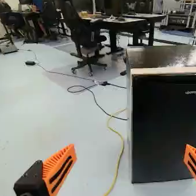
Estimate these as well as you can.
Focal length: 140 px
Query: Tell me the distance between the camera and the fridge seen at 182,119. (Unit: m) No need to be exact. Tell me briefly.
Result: It's roughly 0.5 meters from the lens.
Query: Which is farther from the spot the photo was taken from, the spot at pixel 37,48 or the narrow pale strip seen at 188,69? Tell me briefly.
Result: The spot at pixel 37,48 is the farther one.
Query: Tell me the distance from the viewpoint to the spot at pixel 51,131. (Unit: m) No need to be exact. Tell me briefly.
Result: It's roughly 1.5 meters from the lens.
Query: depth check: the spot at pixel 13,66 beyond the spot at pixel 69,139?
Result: Yes
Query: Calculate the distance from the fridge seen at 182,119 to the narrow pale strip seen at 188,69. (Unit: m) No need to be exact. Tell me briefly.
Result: Roughly 0.2 meters.
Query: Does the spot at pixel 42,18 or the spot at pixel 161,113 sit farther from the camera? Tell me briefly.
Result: The spot at pixel 42,18 is the more distant one.
